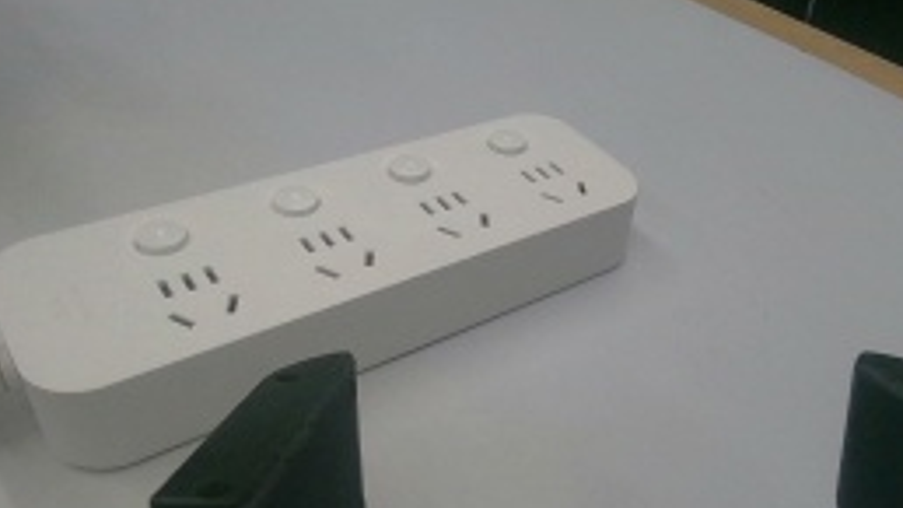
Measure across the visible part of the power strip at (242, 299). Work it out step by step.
Physical span ~ 20.0 cm
Opposite edges: (17, 371), (631, 177)
Span in the image = sqrt((631 - 17)**2 + (371 - 177)**2) = 644 px
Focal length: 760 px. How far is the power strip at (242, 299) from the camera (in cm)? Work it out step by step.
Distance from the camera = focal length * physical span / span in the image = 760 * 20.0 / 644 = 23.6 cm
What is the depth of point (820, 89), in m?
0.43
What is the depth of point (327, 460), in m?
0.09
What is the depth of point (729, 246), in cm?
31.1
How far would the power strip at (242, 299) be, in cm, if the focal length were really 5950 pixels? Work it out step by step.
Distance from the camera = focal length * physical span / span in the image = 5950 * 20.0 / 644 = 184.8 cm
